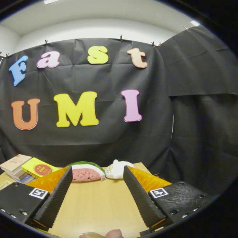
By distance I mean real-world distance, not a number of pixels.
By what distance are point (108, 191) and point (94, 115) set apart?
25.16 inches

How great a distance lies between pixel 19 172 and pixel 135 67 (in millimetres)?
1342

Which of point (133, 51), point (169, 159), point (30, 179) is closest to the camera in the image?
point (30, 179)

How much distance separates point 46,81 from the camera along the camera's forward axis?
69.4cm

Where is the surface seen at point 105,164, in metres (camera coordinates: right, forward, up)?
(-0.108, 0.869, -0.470)

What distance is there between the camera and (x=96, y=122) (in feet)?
2.723

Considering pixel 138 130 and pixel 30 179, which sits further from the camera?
pixel 138 130

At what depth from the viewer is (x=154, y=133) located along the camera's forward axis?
3.156ft

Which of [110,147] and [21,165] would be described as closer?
[21,165]

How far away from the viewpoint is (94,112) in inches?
32.33

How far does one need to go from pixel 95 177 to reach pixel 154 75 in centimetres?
109.1

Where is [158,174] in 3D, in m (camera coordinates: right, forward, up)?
(0.499, 1.031, -0.738)

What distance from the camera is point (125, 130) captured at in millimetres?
891

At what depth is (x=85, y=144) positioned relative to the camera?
812 mm

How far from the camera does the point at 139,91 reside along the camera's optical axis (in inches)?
34.78

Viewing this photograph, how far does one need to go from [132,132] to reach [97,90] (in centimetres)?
49.4

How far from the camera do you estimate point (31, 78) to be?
647mm
